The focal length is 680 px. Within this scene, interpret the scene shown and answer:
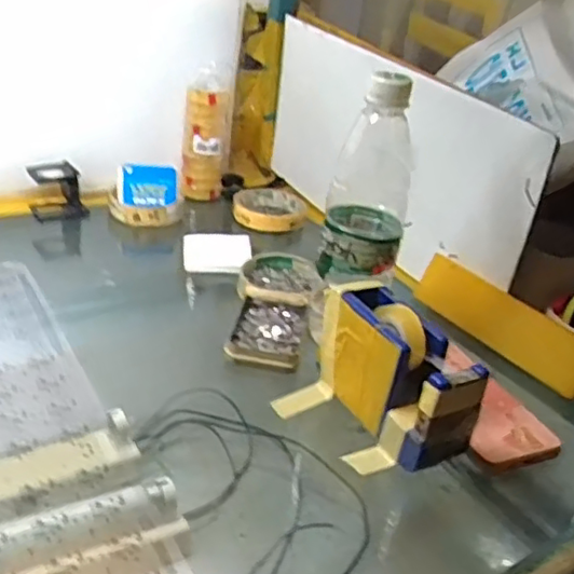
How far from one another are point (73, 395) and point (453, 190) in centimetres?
40.3

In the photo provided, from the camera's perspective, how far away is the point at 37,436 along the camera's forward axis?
44.7 cm

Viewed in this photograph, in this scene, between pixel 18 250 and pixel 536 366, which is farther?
pixel 18 250

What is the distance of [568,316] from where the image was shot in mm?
616

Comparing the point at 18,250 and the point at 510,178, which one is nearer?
the point at 510,178

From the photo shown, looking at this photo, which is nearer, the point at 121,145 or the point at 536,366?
the point at 536,366

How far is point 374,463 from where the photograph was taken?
18.33 inches

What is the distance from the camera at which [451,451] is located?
45.5cm

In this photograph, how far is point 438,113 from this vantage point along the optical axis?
65.7cm

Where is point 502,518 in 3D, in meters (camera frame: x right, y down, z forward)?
(0.214, 0.230, 0.662)

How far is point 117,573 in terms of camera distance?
1.183 ft

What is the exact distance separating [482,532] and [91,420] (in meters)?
0.409

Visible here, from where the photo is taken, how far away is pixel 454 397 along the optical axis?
1.400ft

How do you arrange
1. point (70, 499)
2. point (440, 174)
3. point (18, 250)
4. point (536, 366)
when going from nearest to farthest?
1. point (70, 499)
2. point (536, 366)
3. point (440, 174)
4. point (18, 250)

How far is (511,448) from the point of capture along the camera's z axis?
1.593 feet

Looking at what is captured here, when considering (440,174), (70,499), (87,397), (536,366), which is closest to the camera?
(70,499)

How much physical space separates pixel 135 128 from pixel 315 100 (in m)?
0.218

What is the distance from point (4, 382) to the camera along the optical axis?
1.616 feet

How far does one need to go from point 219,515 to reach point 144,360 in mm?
248

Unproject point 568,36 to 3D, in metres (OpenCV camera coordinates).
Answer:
(0.281, -0.250, 0.681)

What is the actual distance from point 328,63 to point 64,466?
54.5cm

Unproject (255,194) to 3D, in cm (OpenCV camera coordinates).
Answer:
(-4.0, -11.7, 86.2)

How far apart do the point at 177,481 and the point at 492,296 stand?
0.352 meters
